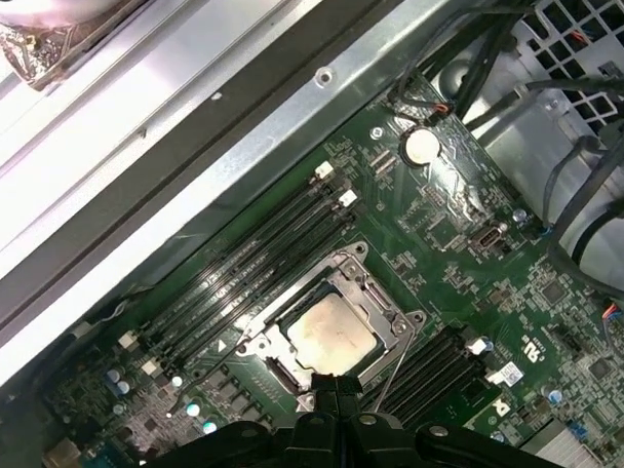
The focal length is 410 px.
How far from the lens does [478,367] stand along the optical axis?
24.3 cm

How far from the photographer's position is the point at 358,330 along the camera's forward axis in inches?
9.59

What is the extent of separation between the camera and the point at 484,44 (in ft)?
0.83

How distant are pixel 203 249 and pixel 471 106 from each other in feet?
0.63

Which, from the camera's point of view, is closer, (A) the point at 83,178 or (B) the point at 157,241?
(B) the point at 157,241

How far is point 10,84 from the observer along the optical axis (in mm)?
266

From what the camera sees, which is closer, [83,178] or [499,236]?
[499,236]

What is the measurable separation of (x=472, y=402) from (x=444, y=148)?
151mm

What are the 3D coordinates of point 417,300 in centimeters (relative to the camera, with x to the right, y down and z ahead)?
(6.5, 4.1, 25.2)

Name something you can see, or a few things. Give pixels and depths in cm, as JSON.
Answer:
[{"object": "cpu", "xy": [334, 332], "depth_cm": 24.3}]

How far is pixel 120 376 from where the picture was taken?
0.25 m

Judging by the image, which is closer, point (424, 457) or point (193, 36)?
point (424, 457)

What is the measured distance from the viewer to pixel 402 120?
246mm

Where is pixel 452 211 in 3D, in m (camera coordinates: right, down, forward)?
(0.086, -0.014, 0.249)

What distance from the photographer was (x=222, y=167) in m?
0.10

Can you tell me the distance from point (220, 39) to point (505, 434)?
31.6 centimetres

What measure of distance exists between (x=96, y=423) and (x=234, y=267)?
13.1 centimetres

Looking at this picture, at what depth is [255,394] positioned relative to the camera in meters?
0.25
